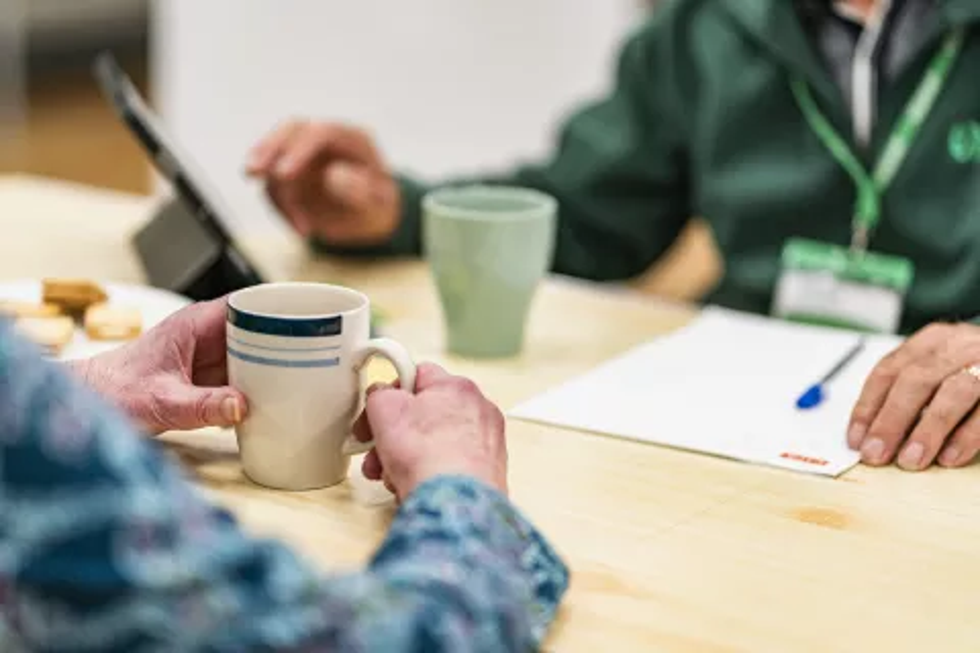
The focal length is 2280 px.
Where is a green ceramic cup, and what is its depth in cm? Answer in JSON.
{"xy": [488, 262], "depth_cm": 141.7}
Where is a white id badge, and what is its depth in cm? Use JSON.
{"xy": [842, 286], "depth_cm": 160.7}
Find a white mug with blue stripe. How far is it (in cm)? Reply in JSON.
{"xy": [303, 380], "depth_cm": 118.2}
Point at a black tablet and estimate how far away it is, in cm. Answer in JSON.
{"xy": [184, 221], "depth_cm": 155.0}
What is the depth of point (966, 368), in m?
1.30
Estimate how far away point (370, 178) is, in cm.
166.2
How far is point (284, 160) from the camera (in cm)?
160.7
